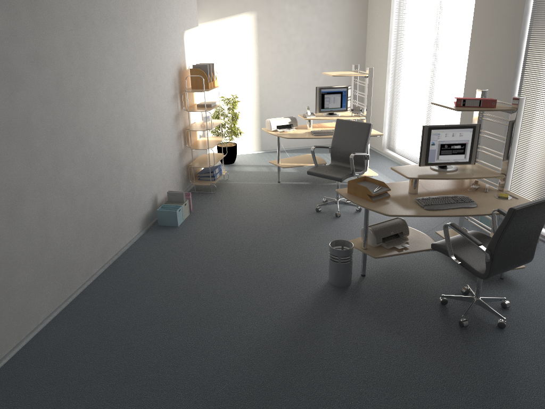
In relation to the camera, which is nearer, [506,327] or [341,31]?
[506,327]

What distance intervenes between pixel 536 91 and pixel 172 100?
4.14 metres

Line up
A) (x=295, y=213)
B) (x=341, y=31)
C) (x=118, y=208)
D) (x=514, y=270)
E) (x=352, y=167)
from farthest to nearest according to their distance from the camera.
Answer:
(x=341, y=31) → (x=295, y=213) → (x=352, y=167) → (x=118, y=208) → (x=514, y=270)

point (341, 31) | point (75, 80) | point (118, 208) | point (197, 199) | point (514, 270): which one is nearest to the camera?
point (75, 80)

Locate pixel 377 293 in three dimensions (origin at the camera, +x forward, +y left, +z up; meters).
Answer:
(4.06, -0.90, -0.77)

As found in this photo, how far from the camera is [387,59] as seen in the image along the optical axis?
761 cm

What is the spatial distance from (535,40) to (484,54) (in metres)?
0.68

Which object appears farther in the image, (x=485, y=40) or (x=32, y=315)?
(x=485, y=40)

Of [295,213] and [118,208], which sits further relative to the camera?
[295,213]

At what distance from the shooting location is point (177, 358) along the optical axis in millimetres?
3333

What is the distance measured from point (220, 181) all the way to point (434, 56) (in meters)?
3.48

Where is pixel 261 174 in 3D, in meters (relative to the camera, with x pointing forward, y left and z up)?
(7.21, 0.17, 0.45)

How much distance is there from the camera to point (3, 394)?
120 inches

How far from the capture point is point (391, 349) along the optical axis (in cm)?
338

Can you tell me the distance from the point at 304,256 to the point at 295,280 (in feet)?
1.59

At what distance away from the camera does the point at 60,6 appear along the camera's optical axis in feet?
12.3

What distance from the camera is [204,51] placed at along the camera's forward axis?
7584mm

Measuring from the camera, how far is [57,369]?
3250 mm

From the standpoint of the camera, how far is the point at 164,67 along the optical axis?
5674 mm

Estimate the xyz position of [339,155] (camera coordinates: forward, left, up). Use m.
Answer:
(5.82, -0.83, 0.60)

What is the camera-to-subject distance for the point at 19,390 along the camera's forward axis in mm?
3074

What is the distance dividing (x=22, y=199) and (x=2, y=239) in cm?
33

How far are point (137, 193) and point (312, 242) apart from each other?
6.49 feet
